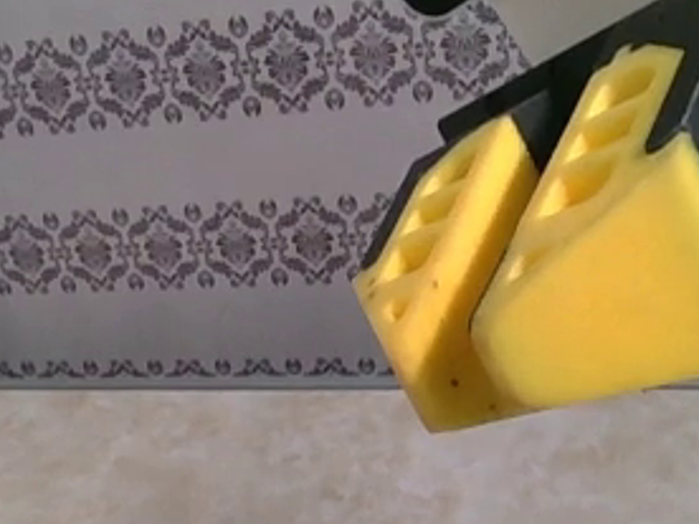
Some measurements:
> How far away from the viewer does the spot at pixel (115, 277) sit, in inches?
Around 31.1 in
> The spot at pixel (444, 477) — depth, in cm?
Around 58.5 cm
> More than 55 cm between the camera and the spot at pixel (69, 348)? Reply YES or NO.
YES
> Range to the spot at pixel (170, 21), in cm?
Around 69.3 cm
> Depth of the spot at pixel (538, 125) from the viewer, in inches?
Around 7.5 in
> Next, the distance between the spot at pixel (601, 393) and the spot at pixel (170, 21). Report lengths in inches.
Around 23.8 in
